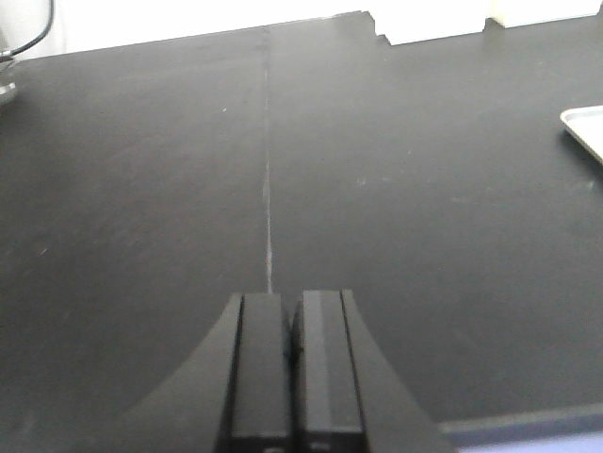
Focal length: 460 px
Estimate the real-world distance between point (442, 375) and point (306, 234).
I get 14.0 centimetres.
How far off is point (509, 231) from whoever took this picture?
It's about 32.2 centimetres away.
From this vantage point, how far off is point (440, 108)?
Close to 48.2 centimetres.
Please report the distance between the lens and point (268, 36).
Maybe 77.0 centimetres.
